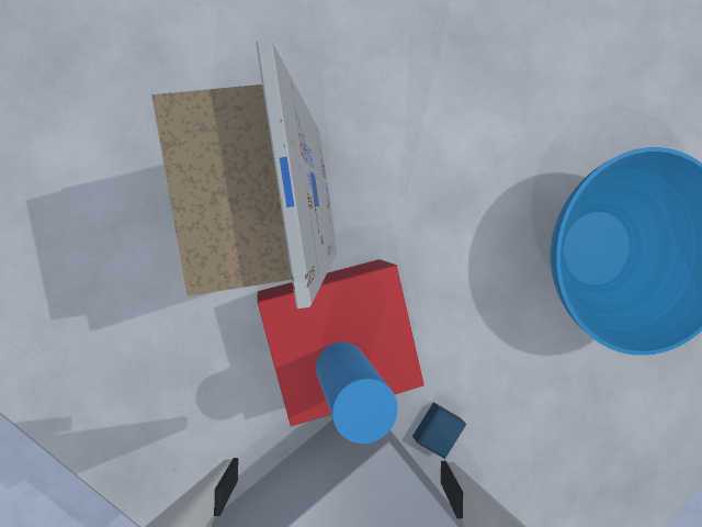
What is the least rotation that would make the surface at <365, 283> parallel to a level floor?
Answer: approx. 0 deg
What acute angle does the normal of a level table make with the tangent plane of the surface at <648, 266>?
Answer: approx. 44 deg
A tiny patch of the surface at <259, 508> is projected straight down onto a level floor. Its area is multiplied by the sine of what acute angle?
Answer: approx. 0 deg
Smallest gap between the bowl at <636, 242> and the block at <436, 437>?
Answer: approx. 8.4 centimeters
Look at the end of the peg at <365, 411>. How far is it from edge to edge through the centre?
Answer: approx. 2.5 centimeters
